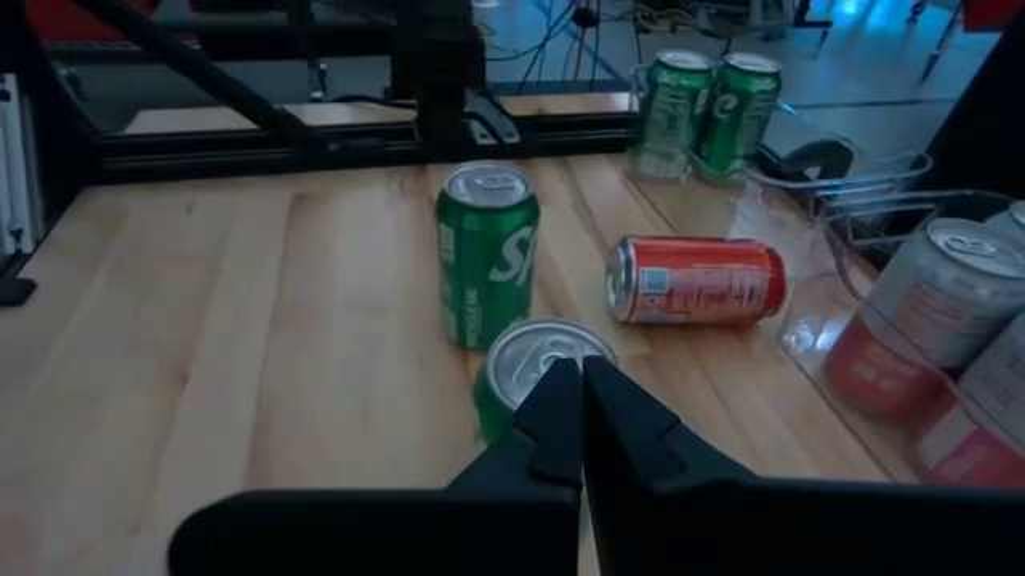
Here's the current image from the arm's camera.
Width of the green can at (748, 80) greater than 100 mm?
no
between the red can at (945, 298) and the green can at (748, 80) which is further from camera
the green can
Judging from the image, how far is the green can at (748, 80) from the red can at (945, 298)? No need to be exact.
Best guess: 0.30 m.
